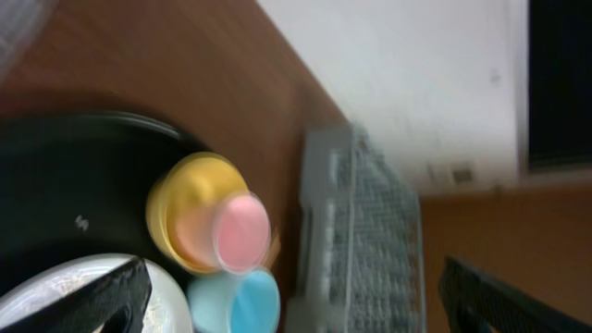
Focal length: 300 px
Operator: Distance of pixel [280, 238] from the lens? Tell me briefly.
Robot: Close to 0.491 m.
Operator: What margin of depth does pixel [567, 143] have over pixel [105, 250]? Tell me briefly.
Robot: Roughly 0.535 m.
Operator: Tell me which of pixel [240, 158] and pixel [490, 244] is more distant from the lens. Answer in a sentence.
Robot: The more distant is pixel [490, 244].
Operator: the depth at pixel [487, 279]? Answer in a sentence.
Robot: The camera is 0.074 m from pixel [487, 279].
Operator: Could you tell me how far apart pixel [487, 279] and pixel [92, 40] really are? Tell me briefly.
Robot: approx 0.362 m
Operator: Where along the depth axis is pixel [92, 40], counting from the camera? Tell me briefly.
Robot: Somewhere near 0.290 m.
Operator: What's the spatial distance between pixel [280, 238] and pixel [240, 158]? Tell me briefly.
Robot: Approximately 0.149 m.
